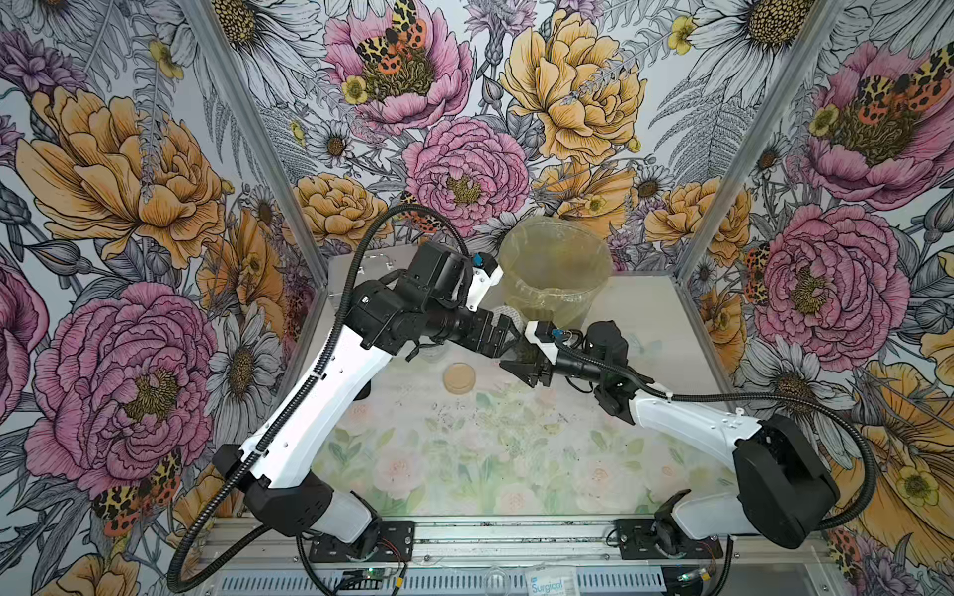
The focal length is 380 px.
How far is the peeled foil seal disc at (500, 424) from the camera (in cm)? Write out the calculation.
Endpoints: (487, 436), (512, 411)
Actual size ≈ 8.6 cm
Size in the image = √((512 − 487)² + (436 − 411)²) = 35 px
Depth = focal length × actual size ÷ size in the image = 380 × 8.6 ÷ 35 = 93.4 cm
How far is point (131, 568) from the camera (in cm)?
60.0
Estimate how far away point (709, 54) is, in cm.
80.1
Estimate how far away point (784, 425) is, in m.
0.461
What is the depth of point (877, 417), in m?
0.657
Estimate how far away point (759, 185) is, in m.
0.930
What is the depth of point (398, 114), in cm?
89.1
